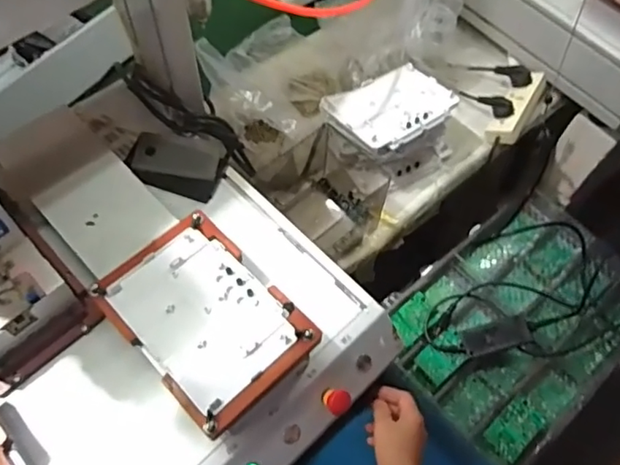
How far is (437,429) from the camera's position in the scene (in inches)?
37.54

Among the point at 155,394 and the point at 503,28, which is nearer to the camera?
the point at 155,394

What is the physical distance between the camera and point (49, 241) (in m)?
0.712

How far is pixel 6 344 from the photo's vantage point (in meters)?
0.611

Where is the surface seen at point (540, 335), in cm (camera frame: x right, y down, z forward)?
(42.1, 18.8, 102.3)

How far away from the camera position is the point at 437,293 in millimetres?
1066

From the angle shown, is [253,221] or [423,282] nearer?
[253,221]

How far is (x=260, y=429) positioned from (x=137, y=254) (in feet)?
0.796

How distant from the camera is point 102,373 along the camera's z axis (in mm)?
646

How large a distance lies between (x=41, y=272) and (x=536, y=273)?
88.4cm

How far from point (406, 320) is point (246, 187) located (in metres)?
0.414

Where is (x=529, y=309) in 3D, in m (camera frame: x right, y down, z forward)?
(0.406, 0.142, 1.037)

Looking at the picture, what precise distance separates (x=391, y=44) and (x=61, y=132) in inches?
22.88

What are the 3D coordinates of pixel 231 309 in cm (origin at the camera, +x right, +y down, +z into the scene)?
(-8.7, 8.6, 62.3)

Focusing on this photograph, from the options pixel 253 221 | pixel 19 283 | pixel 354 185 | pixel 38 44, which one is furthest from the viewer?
pixel 38 44

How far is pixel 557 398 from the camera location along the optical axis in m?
0.988

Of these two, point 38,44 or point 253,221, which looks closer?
point 253,221

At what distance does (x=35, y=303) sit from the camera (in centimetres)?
60.1

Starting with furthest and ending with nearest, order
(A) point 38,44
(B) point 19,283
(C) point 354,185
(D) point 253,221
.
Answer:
(A) point 38,44 > (C) point 354,185 > (D) point 253,221 > (B) point 19,283

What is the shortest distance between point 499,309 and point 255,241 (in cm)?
53.2

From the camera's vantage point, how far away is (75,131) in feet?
2.629

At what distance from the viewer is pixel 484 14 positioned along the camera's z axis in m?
1.077

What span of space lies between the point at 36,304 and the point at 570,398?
868 millimetres
